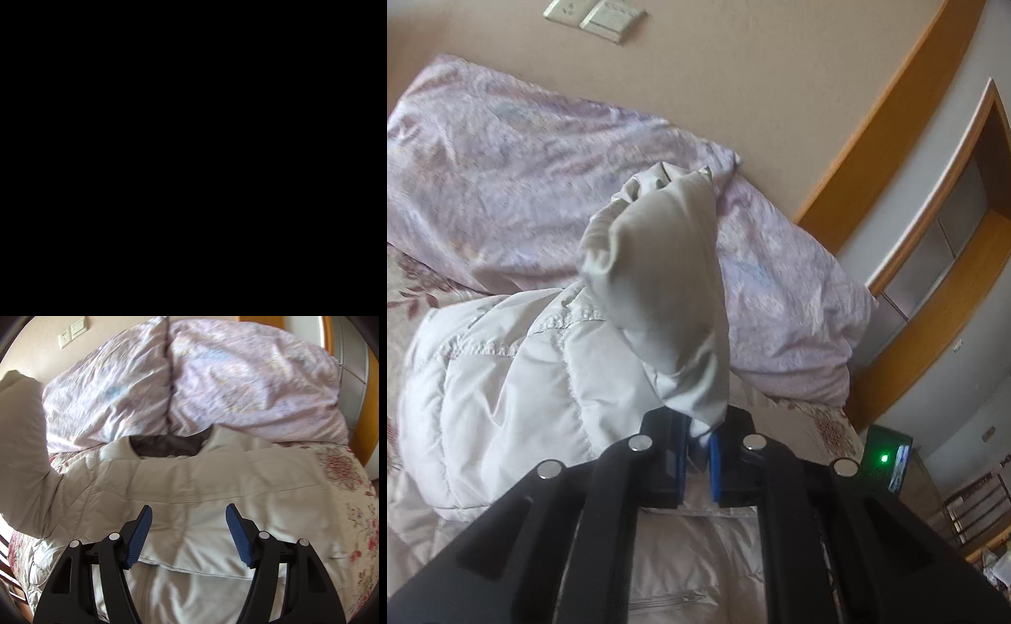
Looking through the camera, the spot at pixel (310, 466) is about 16.3 cm away.
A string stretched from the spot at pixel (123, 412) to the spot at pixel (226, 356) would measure 27.2 cm.
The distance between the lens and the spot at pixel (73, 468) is 28.4 cm.
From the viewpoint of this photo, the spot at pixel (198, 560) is 14.6 cm away.
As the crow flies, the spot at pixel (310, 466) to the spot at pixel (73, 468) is 49.2 cm.
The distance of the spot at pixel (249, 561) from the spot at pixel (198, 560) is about 10.4 cm.
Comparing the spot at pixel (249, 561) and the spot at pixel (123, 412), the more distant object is the spot at pixel (123, 412).
